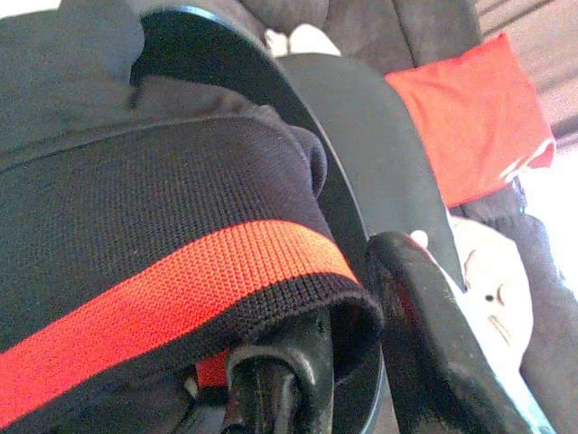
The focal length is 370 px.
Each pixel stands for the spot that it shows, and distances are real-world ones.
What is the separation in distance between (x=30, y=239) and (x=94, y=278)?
0.022 m

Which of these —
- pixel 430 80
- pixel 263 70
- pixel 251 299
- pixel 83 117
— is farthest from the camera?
pixel 430 80

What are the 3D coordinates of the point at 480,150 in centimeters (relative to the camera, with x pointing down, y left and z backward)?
(-15.3, -46.3, -87.6)

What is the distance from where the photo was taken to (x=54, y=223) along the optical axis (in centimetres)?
8.1

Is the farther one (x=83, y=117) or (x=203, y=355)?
(x=83, y=117)

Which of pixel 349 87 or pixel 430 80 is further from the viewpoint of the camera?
pixel 430 80

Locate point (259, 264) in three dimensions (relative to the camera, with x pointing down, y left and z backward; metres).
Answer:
(0.009, 0.005, -0.064)

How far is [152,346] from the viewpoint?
0.212 feet

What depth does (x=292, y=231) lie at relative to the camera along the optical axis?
0.070 m

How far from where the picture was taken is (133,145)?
8.8 cm

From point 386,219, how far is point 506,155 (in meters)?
0.628

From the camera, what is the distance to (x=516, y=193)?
3.102ft

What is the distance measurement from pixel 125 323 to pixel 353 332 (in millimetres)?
43

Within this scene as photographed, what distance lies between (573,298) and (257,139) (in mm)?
1115

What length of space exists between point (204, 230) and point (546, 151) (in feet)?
3.588

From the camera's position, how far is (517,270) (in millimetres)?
810

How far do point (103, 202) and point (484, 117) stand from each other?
978 mm

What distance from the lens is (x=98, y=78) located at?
0.382 ft

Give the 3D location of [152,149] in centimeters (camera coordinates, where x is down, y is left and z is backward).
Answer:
(-1.5, 3.2, -8.5)

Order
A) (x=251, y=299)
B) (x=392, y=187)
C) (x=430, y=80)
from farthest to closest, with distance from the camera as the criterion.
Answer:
(x=430, y=80) → (x=392, y=187) → (x=251, y=299)

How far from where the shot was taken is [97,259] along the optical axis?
0.074 metres

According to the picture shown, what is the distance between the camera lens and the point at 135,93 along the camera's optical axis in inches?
4.54

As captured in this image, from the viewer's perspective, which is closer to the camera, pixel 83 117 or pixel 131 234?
pixel 131 234
